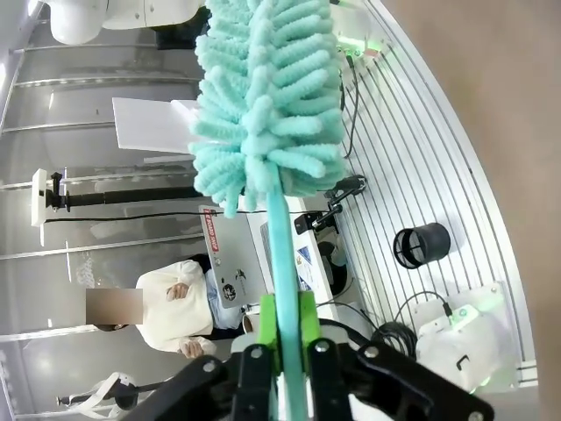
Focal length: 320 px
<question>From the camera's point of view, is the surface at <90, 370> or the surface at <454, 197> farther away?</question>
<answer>surface at <90, 370></answer>
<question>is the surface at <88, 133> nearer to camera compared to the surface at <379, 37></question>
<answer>No.</answer>
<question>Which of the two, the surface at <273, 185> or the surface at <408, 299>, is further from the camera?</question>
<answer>surface at <408, 299></answer>
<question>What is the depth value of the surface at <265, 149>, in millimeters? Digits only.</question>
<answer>130</answer>
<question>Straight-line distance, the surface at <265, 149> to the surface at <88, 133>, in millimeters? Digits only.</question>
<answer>3120</answer>
